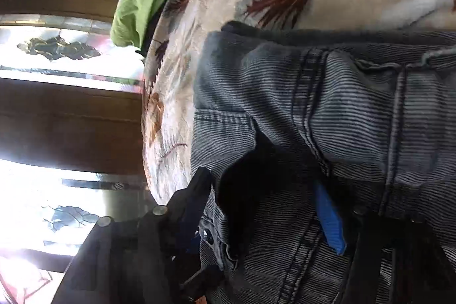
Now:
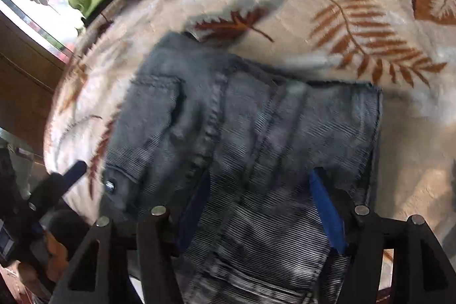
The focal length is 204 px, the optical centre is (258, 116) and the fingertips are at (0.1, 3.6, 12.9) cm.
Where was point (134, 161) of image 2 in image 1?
[214, 213]
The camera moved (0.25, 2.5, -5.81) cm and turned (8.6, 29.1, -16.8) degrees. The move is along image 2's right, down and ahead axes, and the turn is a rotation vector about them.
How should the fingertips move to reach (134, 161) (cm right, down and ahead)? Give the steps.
Same point in image 1: (214, 213)
Lens distortion: too large to triangulate
Depth ≈ 13.6 cm
Right of the camera ≈ -9.7 cm
Down from the camera ≈ 3.5 cm
Offset = (right, down, depth) - fingertips = (-9.7, 3.5, 13.6) - (0.1, 3.6, 12.9) = (-9.8, -0.1, 0.7) cm
Between the fingers? no
